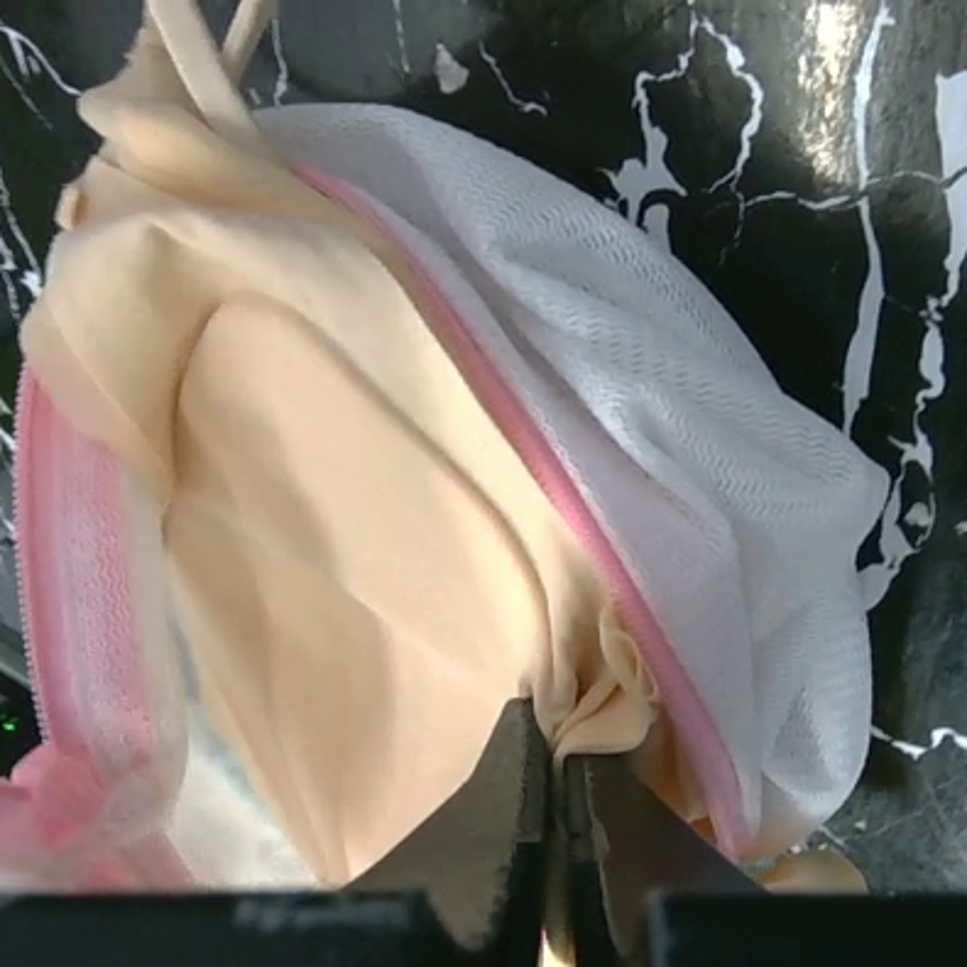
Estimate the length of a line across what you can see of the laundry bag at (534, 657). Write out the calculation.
Actual span ~ 12.6 cm
Edges: (18, 429), (844, 794)
Apparent span = sqrt((844 - 18)**2 + (794 - 429)**2) = 903 px
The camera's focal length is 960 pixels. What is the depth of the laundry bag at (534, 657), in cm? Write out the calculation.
Depth = focal length * actual span / apparent span = 960 * 12.6 / 903 = 13.4 cm
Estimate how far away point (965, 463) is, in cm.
13.3
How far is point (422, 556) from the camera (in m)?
0.135
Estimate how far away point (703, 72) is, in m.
0.122
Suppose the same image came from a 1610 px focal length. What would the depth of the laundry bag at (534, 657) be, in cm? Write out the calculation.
Depth = focal length * actual span / apparent span = 1610 * 12.6 / 903 = 22.5 cm
